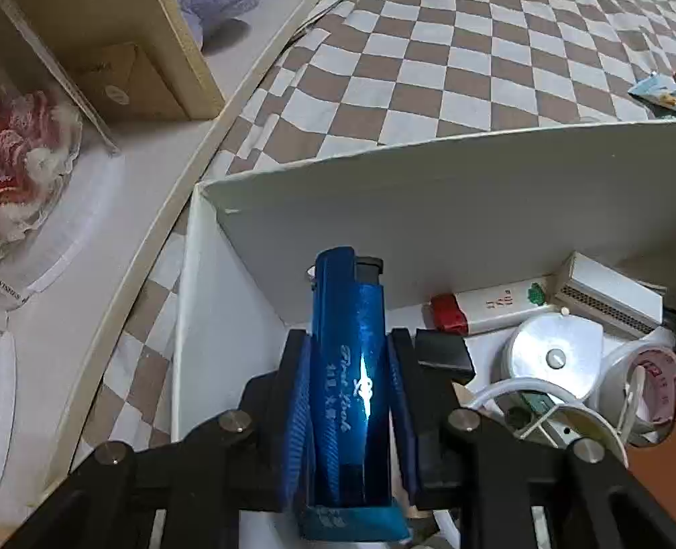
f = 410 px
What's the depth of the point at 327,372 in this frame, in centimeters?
~11.2 cm
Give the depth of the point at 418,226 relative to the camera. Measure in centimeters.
~15.7 cm
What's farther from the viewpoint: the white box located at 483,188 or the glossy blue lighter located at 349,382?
the white box
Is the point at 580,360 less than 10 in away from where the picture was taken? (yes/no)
yes
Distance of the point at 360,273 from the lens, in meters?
~0.130 m
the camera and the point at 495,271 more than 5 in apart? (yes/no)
yes
